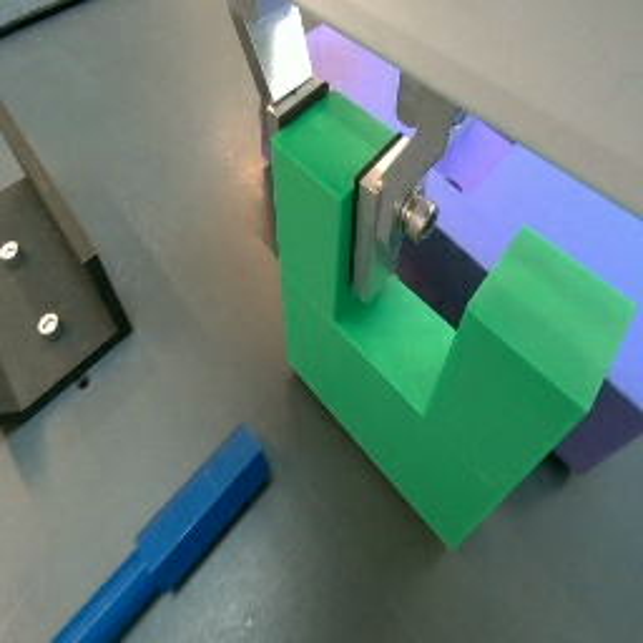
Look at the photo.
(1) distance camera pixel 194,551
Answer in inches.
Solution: Close to 6.2 inches.
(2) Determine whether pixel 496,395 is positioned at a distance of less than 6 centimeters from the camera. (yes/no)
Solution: no
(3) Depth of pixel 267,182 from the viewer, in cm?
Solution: 26.3 centimeters.
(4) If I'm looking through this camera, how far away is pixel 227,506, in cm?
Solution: Around 16.3 centimeters.
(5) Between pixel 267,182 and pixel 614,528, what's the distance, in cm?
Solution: That's roughly 23.6 centimeters.
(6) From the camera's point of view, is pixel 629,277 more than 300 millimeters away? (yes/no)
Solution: no
